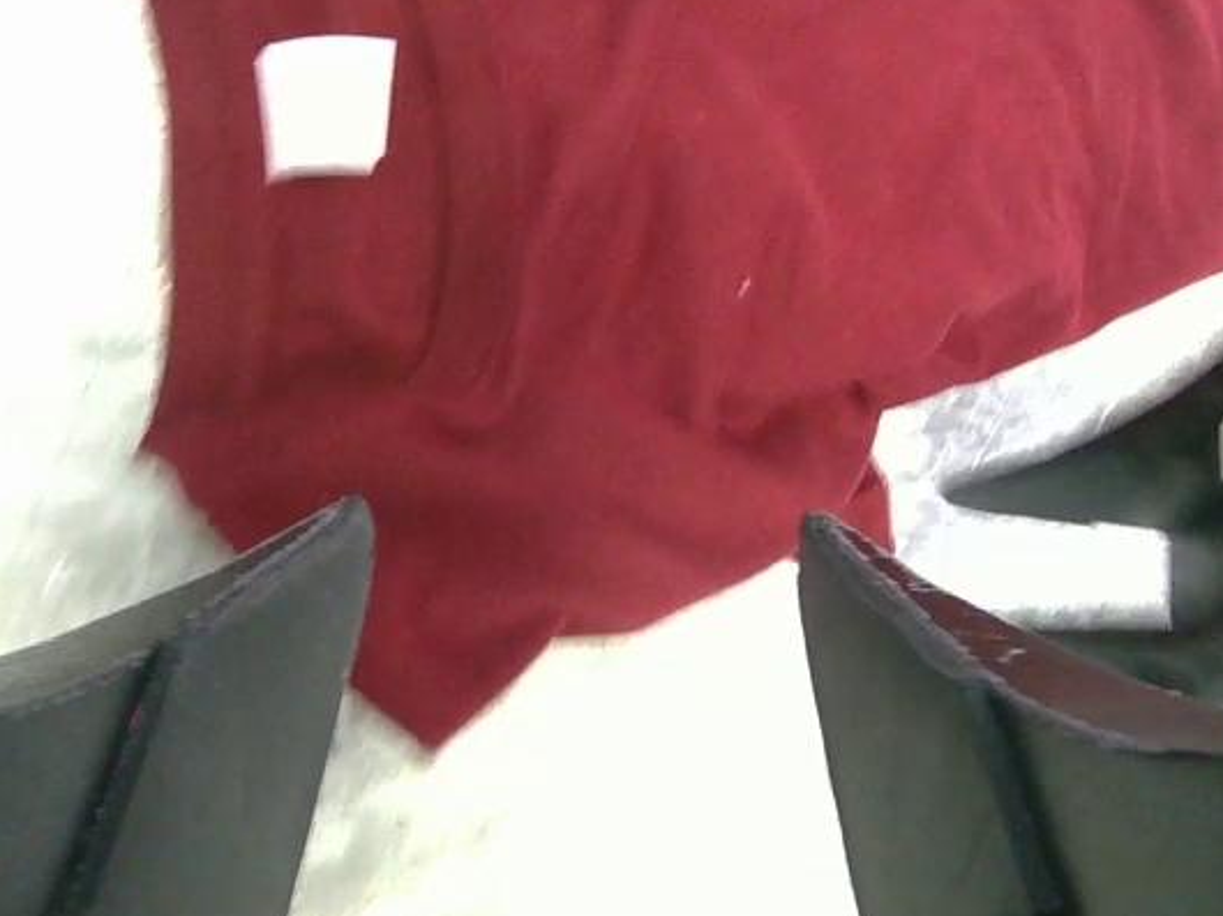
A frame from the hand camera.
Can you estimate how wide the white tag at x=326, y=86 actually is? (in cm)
3.3
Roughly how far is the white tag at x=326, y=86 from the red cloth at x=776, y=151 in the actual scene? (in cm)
15.7
